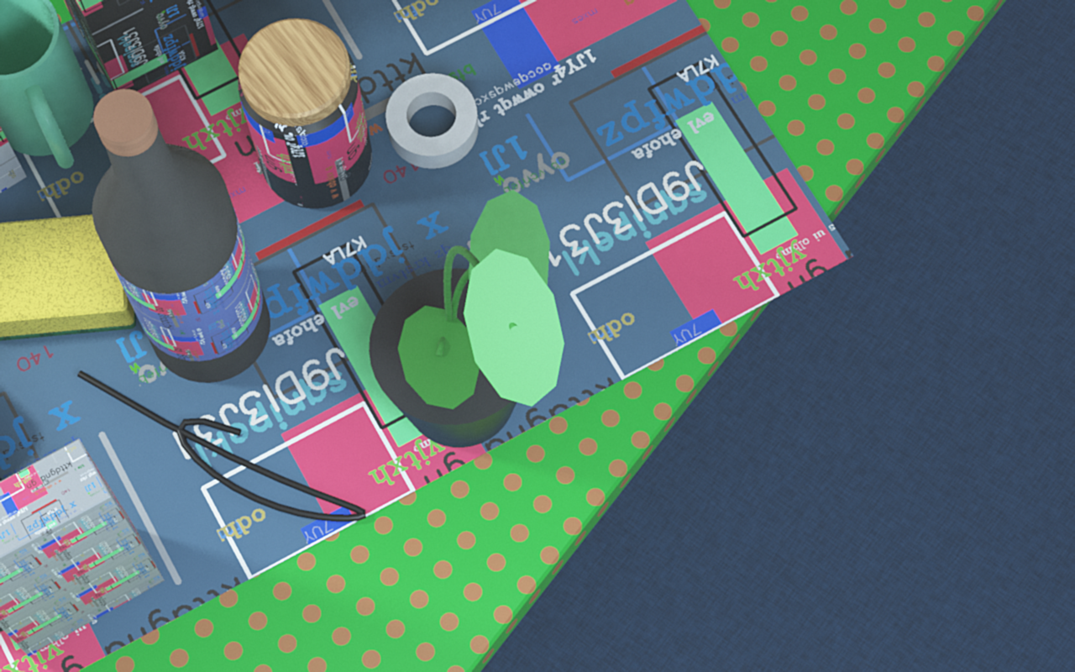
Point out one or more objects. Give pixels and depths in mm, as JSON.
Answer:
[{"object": "mug", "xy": [42, 91], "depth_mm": 1490}]

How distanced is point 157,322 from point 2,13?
9.51 inches

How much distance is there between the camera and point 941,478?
235.6 cm

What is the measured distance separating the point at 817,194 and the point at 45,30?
1.636ft

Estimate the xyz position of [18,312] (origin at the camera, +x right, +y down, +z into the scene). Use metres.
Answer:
(-0.318, -0.015, 1.489)

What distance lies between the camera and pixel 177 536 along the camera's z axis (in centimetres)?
147.2

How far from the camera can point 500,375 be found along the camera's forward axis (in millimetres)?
1130

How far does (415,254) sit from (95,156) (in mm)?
219

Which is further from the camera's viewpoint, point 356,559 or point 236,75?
point 236,75

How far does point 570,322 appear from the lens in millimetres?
1516

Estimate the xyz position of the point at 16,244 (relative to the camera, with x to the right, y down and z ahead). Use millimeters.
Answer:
(-323, -56, 1505)

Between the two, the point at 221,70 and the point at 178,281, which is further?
the point at 221,70

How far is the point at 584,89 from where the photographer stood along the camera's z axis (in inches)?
61.91

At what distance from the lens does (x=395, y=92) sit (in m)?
1.553

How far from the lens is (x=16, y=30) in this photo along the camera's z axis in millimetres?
1535

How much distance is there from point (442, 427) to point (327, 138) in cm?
19.0

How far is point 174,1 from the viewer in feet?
4.947

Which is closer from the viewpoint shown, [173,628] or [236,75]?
[173,628]
